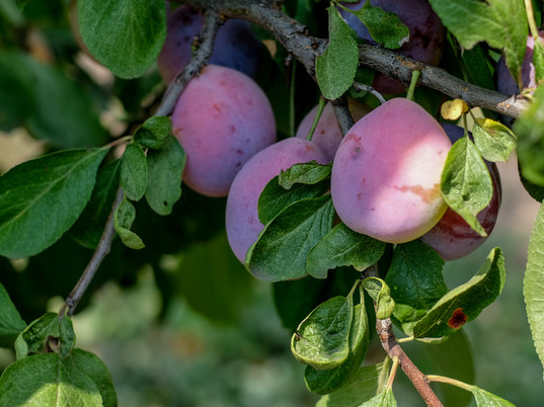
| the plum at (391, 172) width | 3.5 cm |
